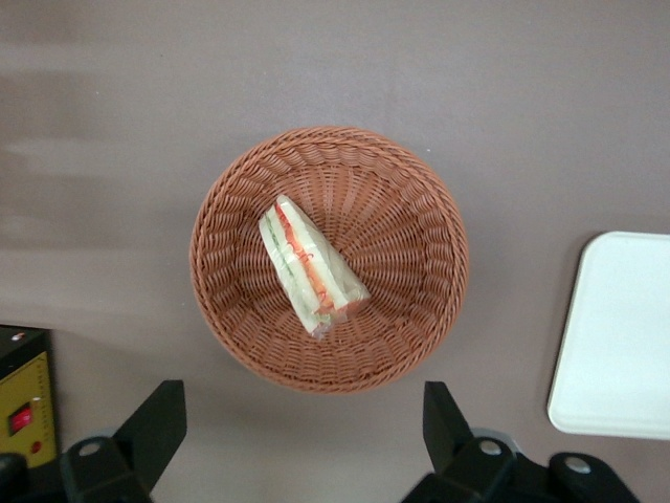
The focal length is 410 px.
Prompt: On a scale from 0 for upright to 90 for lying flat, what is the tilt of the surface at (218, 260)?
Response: 30°.

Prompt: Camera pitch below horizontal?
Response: 76°.

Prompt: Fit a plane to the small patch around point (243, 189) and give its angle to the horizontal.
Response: 62°.

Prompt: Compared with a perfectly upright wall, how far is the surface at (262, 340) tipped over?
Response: 33°.

